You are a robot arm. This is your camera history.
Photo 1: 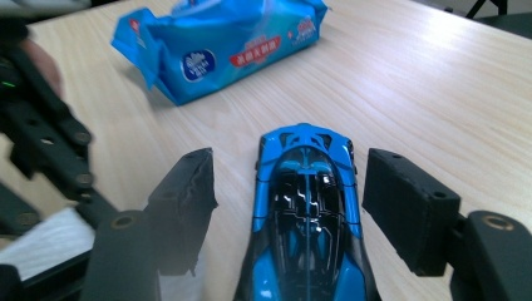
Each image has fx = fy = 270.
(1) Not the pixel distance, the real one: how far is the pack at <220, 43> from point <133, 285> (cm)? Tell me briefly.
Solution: Around 24.1 cm.
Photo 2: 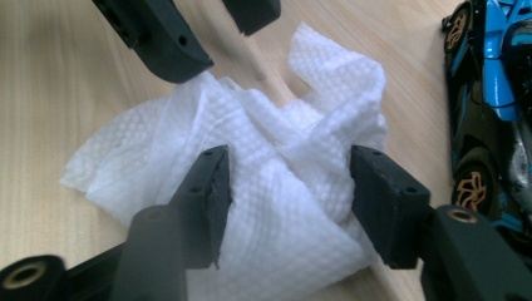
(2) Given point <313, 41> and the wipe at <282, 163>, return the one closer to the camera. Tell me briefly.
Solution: Should be the wipe at <282, 163>.
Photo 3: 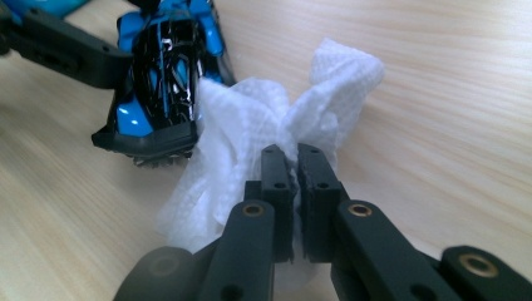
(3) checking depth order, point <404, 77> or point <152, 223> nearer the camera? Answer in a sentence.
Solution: Point <152, 223> is closer.
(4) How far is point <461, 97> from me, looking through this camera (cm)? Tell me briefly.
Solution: 14.4 cm or so.
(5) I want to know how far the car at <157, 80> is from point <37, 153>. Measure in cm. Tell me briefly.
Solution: Approximately 9.5 cm.
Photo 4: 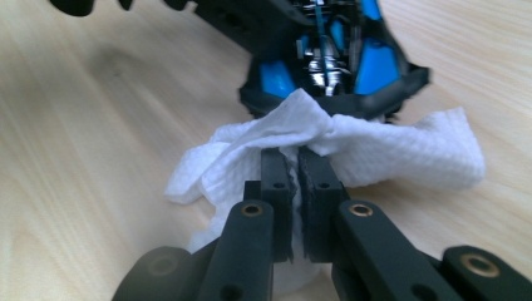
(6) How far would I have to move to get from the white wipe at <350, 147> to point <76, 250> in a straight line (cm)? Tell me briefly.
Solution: Just about 12.1 cm.
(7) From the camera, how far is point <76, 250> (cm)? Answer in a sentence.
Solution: I'd say 11.6 cm.
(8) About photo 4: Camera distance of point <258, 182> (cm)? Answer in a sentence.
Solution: The camera is 8.5 cm from point <258, 182>.
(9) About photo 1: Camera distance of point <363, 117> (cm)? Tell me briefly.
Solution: Looks like 24.0 cm.
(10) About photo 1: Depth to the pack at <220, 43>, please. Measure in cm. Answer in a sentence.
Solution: It's 25.0 cm away.
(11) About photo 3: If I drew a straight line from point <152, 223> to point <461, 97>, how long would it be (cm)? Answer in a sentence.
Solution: I'd say 17.1 cm.
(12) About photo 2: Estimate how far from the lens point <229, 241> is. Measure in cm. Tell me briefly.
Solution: Roughly 8.2 cm from the viewpoint.
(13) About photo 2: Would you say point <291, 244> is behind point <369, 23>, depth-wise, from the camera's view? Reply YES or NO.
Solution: NO
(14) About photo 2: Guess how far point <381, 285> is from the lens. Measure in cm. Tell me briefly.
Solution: About 9.6 cm.
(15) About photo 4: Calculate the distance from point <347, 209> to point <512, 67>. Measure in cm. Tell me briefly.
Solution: Estimated: 13.2 cm.
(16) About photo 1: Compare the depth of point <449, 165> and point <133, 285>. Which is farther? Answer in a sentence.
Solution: The farther one is point <449, 165>.
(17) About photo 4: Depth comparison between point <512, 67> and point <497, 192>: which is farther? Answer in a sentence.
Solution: That would be point <512, 67>.
